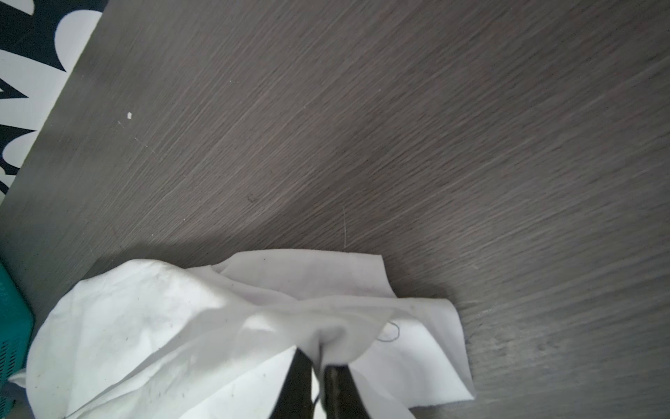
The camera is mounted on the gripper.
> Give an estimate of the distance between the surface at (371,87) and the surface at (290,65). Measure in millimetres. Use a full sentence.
From the surface at (371,87) to the surface at (290,65) it is 65 millimeters.
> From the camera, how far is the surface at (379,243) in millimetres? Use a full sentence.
The surface at (379,243) has a depth from the camera of 160 millimeters.
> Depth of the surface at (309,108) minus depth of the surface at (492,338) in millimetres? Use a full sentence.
The offset in depth of the surface at (309,108) relative to the surface at (492,338) is 33 millimeters.
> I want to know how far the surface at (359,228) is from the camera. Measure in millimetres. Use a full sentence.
The depth of the surface at (359,228) is 165 millimeters.
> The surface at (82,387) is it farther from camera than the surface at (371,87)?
yes
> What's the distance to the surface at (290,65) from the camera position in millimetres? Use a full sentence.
In camera coordinates, the surface at (290,65) has a depth of 175 millimeters.
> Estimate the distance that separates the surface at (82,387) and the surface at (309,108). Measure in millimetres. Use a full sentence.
The Euclidean distance from the surface at (82,387) to the surface at (309,108) measures 391 millimeters.
